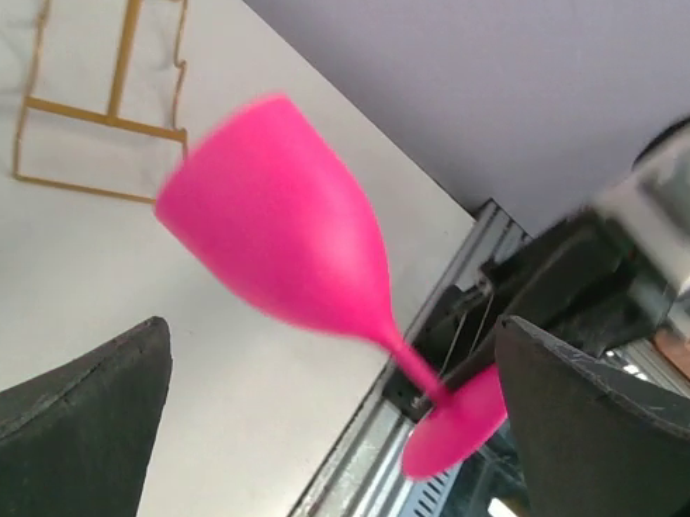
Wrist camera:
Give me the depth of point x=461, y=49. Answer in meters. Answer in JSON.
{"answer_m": 0.762}
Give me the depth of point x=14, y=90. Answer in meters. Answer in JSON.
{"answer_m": 0.553}
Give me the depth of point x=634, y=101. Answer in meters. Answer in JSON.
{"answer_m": 0.698}
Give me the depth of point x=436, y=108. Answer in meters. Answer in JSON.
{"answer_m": 0.830}
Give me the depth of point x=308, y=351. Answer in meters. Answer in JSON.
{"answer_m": 0.577}
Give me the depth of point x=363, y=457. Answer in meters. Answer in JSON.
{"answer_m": 0.550}
